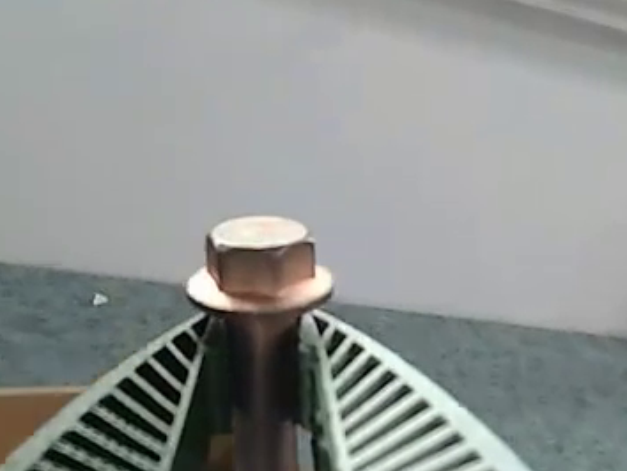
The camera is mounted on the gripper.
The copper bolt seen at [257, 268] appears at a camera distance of 11.8 centimeters.
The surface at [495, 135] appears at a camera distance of 55.3 centimeters.
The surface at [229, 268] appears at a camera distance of 11.9 centimeters.
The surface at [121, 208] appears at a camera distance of 50.6 centimeters.
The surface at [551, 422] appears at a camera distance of 53.4 centimeters.
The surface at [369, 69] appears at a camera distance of 50.5 centimeters.
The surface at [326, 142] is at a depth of 52.2 centimeters.
